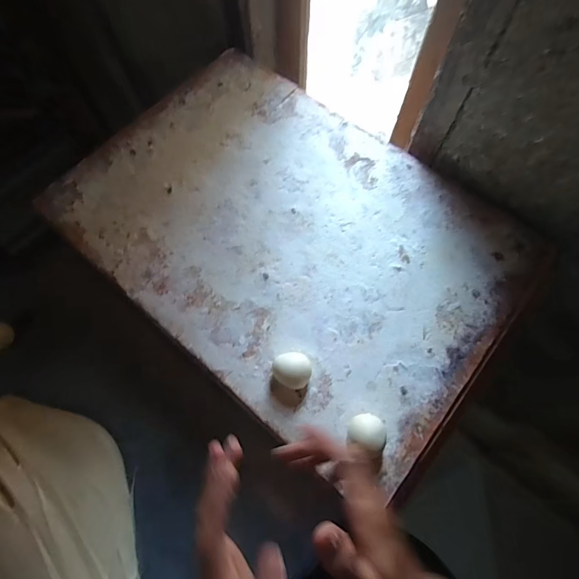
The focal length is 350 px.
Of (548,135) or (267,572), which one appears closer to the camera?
(267,572)

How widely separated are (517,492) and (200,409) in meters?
1.245

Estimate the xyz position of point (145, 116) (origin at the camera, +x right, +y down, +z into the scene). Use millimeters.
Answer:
(-235, -283, 580)

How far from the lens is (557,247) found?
0.516 meters

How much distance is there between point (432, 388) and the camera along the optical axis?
1.348 ft

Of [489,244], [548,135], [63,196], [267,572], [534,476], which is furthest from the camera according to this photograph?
[534,476]

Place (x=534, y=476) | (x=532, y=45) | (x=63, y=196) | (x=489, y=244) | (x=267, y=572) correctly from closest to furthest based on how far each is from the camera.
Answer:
(x=267, y=572), (x=532, y=45), (x=489, y=244), (x=63, y=196), (x=534, y=476)

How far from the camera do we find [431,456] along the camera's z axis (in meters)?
1.210

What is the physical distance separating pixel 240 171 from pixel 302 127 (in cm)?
12.9

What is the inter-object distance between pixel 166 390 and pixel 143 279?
17.4cm

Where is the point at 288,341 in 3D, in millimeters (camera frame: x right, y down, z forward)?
(-1, 63, 432)

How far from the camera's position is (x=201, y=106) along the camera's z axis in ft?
1.917

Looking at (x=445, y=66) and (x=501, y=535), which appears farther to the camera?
(x=501, y=535)

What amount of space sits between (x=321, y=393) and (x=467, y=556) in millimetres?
1181

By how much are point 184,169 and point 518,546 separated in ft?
5.064

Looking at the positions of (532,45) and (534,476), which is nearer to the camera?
(532,45)

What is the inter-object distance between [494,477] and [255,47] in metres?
1.459

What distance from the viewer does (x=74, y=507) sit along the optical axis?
427 mm

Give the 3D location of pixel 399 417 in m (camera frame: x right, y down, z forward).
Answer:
(0.124, 0.145, 0.399)

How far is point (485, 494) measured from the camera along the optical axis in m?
1.213

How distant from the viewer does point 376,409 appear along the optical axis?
402mm

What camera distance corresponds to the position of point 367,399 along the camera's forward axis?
0.406 metres

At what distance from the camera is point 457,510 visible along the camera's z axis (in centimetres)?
118.3
